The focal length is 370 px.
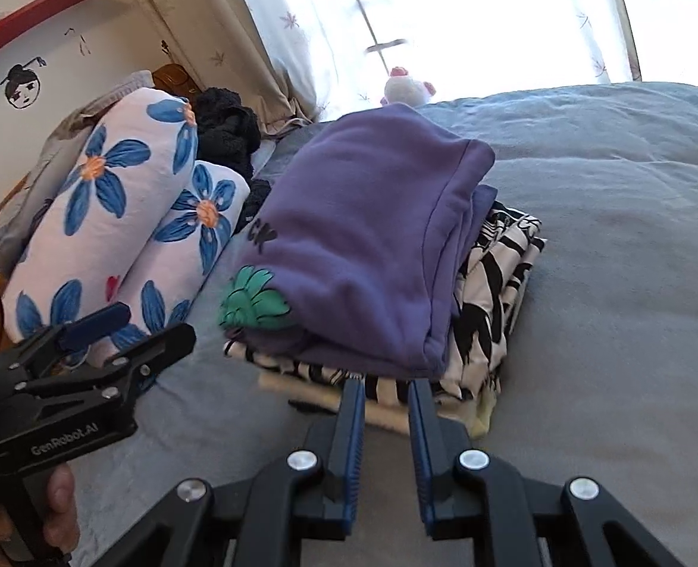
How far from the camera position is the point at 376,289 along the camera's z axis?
0.237 m

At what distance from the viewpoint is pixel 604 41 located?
25.01 inches

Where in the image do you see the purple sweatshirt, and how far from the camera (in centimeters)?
(366, 237), 25.8 centimeters

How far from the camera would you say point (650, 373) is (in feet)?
0.821

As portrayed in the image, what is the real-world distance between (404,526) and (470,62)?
1158mm

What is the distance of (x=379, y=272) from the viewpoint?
24.9 centimetres

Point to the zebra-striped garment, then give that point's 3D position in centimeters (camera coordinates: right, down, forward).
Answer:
[496, 272], at (11.7, -0.9, 27.2)

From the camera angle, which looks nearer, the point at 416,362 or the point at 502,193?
the point at 416,362

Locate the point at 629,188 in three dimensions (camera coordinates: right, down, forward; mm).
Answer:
(388, -138, 387)

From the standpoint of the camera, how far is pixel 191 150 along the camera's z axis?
670 millimetres

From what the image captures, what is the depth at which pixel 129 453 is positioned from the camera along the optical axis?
49.8 cm

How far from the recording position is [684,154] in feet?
1.214

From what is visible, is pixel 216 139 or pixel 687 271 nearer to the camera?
pixel 687 271

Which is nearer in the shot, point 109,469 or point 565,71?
point 109,469

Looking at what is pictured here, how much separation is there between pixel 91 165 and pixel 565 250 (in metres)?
0.745

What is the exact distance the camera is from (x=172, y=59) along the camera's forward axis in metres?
1.110

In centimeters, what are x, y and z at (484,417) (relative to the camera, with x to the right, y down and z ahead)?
(11.7, 11.8, 28.7)

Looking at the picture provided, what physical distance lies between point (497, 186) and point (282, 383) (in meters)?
0.417

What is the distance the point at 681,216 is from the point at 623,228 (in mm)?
95
